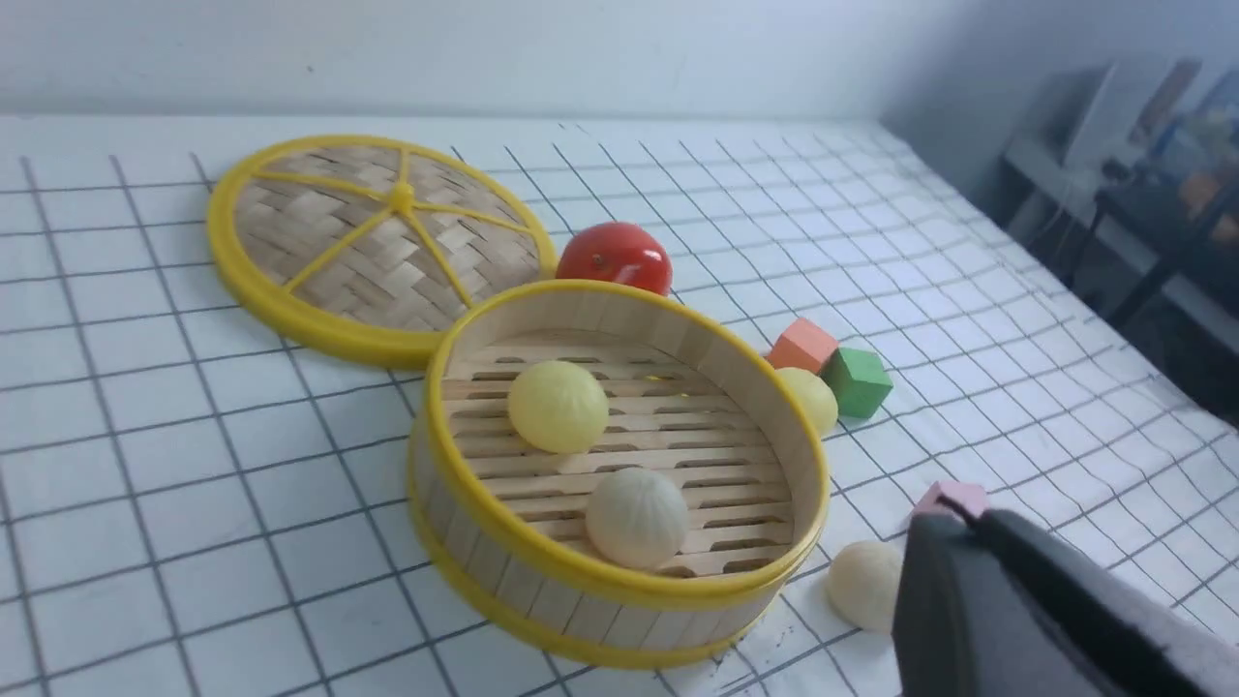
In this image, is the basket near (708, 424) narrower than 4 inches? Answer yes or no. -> No
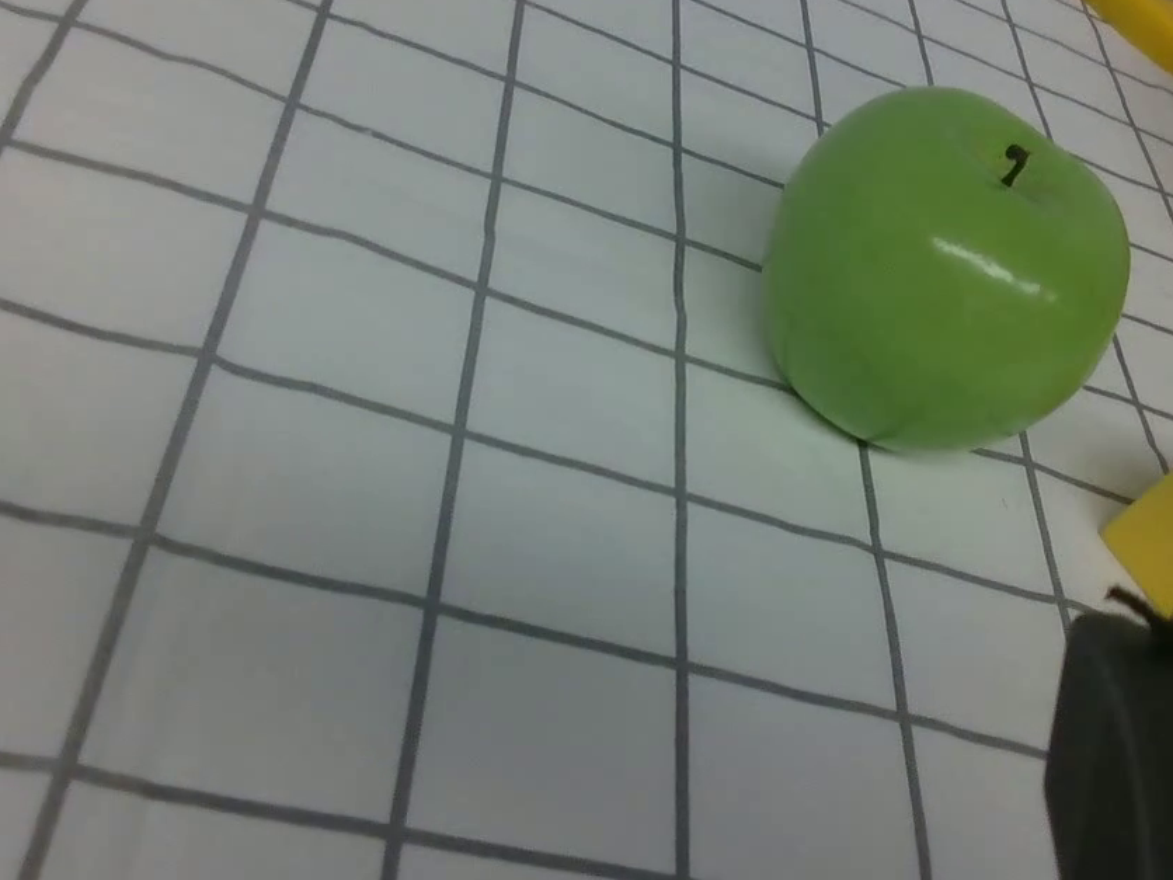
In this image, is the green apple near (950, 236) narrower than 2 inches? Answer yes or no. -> No
